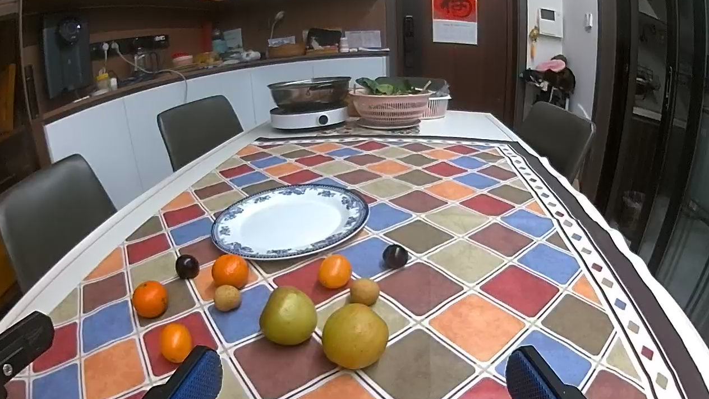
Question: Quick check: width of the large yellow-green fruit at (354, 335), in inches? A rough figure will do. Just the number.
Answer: 2

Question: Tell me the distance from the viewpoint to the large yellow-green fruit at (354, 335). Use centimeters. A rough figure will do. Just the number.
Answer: 24

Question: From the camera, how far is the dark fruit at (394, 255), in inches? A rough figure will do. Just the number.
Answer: 14

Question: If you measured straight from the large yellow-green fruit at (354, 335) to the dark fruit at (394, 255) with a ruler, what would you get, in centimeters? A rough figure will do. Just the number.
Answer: 14

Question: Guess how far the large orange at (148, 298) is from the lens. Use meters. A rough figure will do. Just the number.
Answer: 0.30

